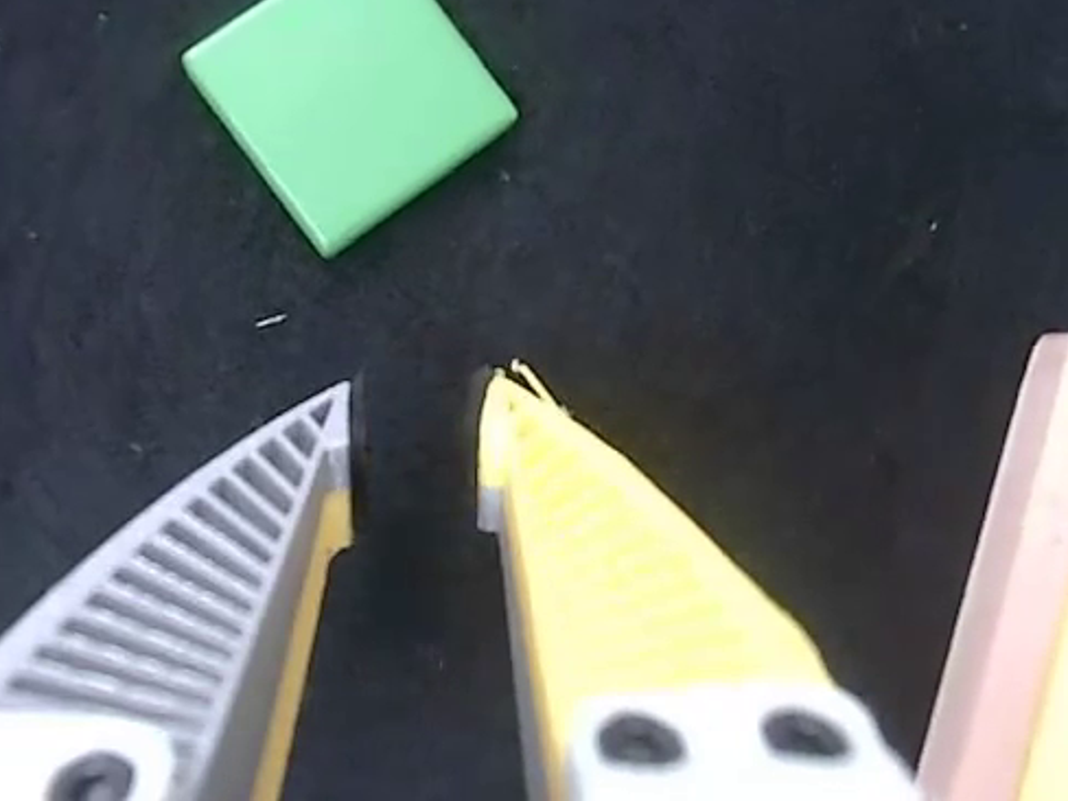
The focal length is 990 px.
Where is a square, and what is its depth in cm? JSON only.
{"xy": [353, 88], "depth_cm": 14.2}
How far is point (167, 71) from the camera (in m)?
0.147
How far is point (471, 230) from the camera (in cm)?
14.9
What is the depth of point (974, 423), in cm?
15.4
